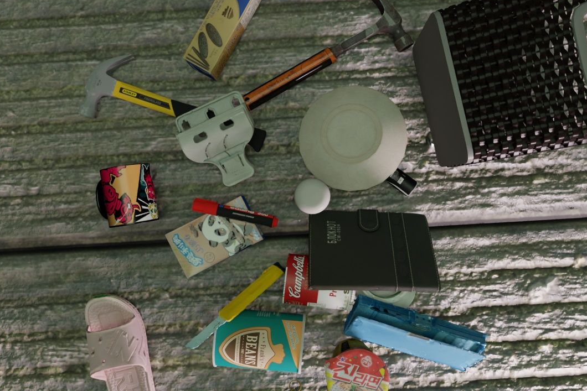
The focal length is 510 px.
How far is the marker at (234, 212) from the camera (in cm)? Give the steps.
Opposite edges: (192, 203), (277, 223)
Actual size across the view: about 14.8 cm
Size in the image = sqrt((277 - 192)^2 + (223 - 203)^2) = 87 px
Distance from the camera = focal length * actual size / size in the image = 510 * 14.8 / 87 = 86.8 cm
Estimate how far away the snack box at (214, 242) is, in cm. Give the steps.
Opposite edges: (171, 247), (248, 207)
Actual size across the view: about 15.4 cm
Size in the image = sqrt((248 - 171)^2 + (247 - 207)^2) = 87 px
Distance from the camera = focal length * actual size / size in the image = 510 * 15.4 / 87 = 90.3 cm
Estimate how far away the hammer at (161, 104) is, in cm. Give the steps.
Opposite edges: (85, 95), (266, 132)
Actual size across the view: about 32.4 cm
Size in the image = sqrt((266 - 85)^2 + (132 - 95)^2) = 185 px
Distance from the camera = focal length * actual size / size in the image = 510 * 32.4 / 185 = 89.3 cm
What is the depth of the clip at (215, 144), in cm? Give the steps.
Opposite edges: (203, 104), (239, 182)
Actual size across the view: about 14.3 cm
Size in the image = sqrt((239 - 203)^2 + (182 - 104)^2) = 86 px
Distance from the camera = focal length * actual size / size in the image = 510 * 14.3 / 86 = 84.8 cm
